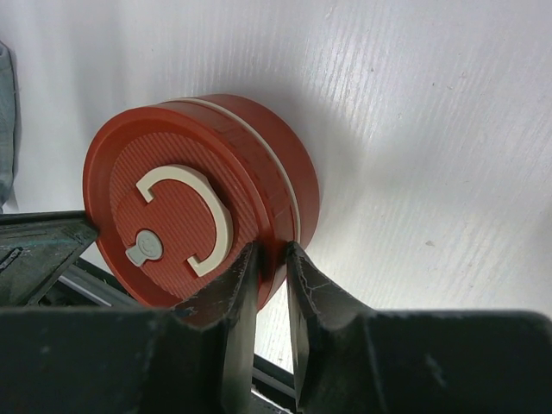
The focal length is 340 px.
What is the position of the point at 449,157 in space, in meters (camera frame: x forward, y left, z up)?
(0.153, -0.079, 0.023)

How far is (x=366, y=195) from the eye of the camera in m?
0.178

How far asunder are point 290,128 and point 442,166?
76mm

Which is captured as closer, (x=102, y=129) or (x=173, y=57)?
(x=102, y=129)

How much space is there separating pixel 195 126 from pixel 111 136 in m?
0.051

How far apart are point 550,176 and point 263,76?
0.139m

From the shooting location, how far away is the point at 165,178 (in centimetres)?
15.0

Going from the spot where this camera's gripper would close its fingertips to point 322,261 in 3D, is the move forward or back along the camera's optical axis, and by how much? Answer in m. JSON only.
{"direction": "forward", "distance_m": 0.058}

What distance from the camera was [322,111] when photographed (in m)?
0.171

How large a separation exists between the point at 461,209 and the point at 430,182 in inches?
0.75

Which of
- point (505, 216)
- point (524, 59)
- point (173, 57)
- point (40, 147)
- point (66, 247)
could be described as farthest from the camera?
point (40, 147)

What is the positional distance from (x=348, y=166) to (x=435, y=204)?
0.046 metres

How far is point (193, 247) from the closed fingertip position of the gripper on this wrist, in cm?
3.9

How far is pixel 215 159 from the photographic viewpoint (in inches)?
5.50

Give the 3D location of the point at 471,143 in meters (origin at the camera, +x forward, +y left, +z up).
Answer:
(0.147, -0.086, 0.028)

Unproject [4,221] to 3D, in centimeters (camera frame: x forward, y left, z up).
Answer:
(16.6, 13.5, -0.7)

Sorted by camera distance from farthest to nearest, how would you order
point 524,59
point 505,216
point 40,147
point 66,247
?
point 40,147
point 66,247
point 505,216
point 524,59

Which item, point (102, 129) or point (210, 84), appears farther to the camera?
point (210, 84)

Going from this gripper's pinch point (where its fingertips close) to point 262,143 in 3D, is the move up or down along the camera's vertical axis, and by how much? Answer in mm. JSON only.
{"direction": "up", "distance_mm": 45}

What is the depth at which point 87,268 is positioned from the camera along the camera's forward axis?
36.6 cm

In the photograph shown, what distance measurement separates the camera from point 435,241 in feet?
0.561

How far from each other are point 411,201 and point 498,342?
0.145m

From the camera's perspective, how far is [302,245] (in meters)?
0.171

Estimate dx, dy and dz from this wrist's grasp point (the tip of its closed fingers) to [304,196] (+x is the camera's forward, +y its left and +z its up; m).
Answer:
(0.015, -0.016, 0.023)

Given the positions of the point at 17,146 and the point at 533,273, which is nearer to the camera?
the point at 533,273

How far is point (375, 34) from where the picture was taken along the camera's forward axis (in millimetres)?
147

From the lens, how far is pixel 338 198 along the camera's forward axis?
186 mm
